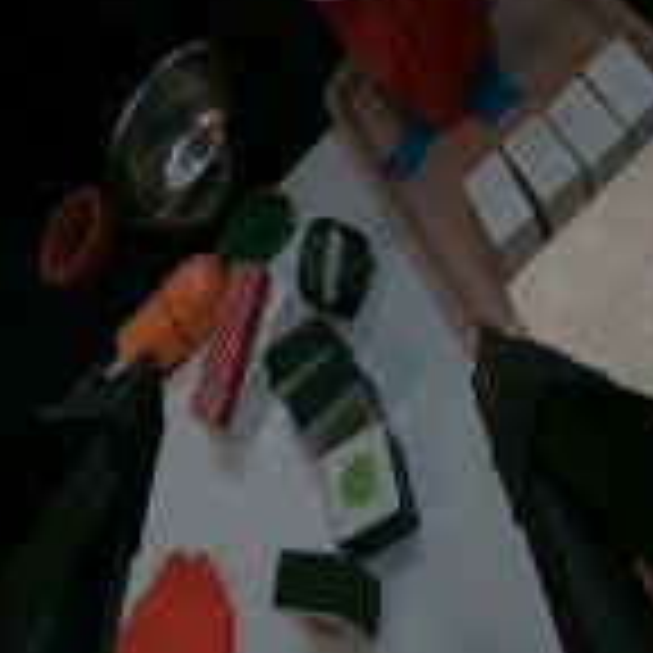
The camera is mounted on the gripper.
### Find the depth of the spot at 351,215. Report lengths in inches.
17.3 in

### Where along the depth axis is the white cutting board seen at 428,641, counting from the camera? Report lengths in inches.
12.7 in

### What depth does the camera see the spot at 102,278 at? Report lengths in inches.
21.8 in

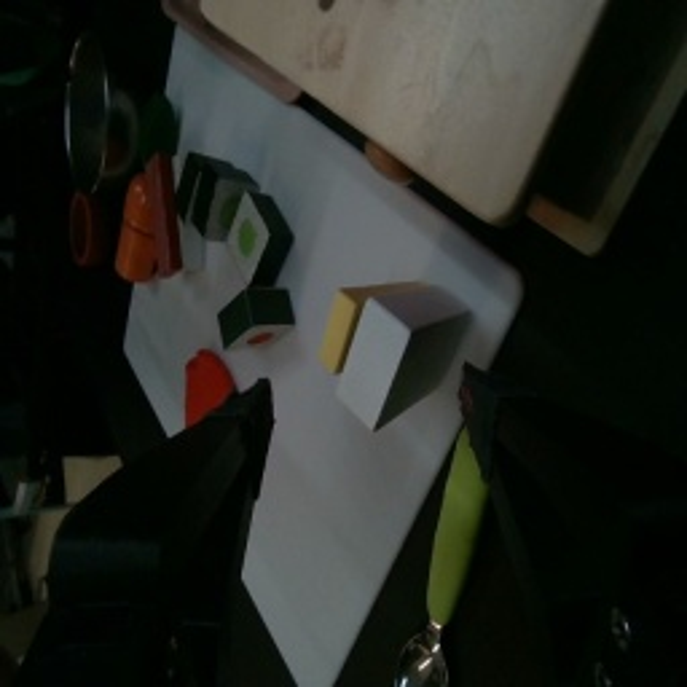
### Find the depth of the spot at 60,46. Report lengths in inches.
19.8 in

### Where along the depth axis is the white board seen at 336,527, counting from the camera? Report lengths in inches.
10.8 in

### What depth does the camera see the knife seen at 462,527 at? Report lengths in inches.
8.1 in

